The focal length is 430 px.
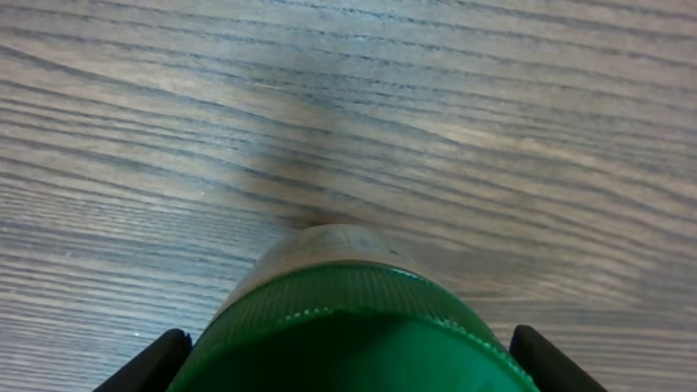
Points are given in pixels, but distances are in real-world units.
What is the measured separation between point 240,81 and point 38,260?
0.114 metres

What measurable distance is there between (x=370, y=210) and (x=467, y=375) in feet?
0.401

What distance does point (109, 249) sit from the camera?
6.99 inches

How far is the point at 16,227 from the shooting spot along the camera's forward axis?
17.1cm

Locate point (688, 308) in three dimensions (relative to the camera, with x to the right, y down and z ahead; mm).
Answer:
(175, 58, 220)

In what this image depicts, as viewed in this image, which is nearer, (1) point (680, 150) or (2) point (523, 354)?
(2) point (523, 354)

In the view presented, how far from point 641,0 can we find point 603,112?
4.7 cm

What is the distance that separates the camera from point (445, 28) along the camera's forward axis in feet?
0.573

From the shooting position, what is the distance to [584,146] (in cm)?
19.3

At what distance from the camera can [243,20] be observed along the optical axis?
0.541 ft

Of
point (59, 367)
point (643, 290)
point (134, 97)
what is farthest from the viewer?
point (643, 290)

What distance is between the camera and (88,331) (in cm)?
18.4

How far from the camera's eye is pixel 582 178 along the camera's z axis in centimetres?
19.7

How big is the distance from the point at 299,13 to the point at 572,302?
185 mm

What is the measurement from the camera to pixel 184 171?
17.4 cm

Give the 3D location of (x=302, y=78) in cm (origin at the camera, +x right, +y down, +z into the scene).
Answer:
(-1.9, -4.7, 17.2)

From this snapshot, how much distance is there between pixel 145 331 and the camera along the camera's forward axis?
18.7 centimetres

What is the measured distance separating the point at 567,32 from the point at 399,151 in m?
0.086

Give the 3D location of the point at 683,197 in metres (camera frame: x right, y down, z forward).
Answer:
(0.160, 0.001, 0.205)

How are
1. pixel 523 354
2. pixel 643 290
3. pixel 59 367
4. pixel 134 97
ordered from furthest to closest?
pixel 643 290
pixel 59 367
pixel 134 97
pixel 523 354

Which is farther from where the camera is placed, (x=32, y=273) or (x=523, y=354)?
(x=32, y=273)

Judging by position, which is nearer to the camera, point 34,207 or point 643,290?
point 34,207

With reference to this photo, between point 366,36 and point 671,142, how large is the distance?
0.149 m
